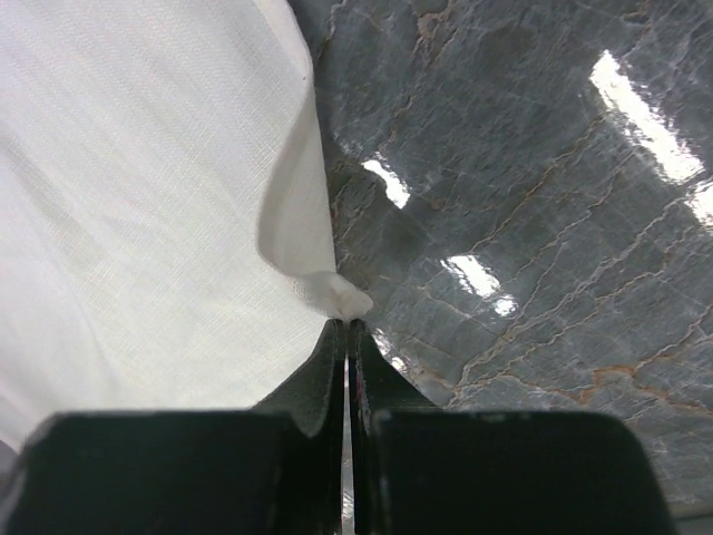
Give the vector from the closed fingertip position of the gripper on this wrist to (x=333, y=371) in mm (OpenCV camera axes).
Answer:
(-3, 2, -51)

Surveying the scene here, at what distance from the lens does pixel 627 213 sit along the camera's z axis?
0.130 m

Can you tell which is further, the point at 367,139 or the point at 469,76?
the point at 367,139

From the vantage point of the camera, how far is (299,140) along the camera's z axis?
0.154m

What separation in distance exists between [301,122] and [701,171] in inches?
4.73

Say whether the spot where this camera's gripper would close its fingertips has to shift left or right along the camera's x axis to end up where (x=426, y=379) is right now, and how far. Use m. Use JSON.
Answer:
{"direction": "right", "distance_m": 0.034}

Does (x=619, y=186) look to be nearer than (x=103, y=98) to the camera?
Yes

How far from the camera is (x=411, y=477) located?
0.103ft

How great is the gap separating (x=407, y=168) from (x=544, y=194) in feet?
0.145

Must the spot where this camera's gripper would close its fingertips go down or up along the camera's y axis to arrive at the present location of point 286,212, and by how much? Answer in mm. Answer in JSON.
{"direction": "up", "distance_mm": 43}

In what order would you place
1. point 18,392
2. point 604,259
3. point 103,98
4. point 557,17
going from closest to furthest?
point 557,17
point 604,259
point 103,98
point 18,392

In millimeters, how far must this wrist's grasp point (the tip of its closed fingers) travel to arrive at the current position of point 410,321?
39

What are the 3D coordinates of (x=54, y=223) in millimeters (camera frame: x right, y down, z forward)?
(-158, -24, 226)

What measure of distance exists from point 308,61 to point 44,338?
27.5 cm

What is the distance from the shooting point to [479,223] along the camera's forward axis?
14.8 cm

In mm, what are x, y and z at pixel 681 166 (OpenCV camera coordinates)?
(90, -28, 119)

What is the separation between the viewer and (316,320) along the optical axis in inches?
7.73

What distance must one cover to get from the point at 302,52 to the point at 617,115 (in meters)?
0.095

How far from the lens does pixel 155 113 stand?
0.169m

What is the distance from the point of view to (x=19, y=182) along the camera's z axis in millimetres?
219

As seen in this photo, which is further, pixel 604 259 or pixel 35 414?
pixel 35 414

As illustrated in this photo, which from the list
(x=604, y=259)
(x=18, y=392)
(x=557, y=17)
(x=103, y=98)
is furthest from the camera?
(x=18, y=392)

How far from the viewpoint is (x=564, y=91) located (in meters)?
0.120

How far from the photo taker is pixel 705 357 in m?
0.144

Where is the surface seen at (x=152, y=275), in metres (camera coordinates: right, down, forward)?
(-0.103, 0.004, 0.221)

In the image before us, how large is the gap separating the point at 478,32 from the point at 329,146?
5.8 cm

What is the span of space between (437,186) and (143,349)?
0.204 m
